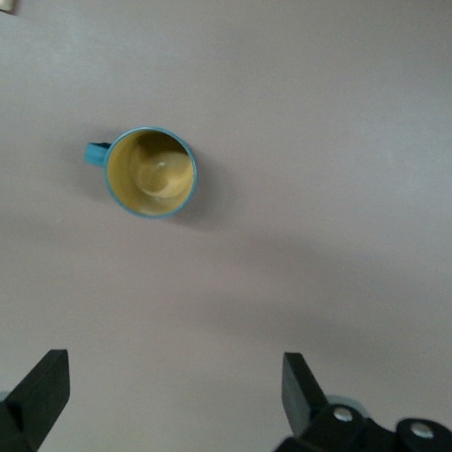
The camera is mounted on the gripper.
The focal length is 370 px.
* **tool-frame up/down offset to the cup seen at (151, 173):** Up: 0.091 metres.
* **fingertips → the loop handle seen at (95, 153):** 0.228 metres.
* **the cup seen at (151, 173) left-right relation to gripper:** Left.
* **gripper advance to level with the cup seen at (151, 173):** 0.269 metres.
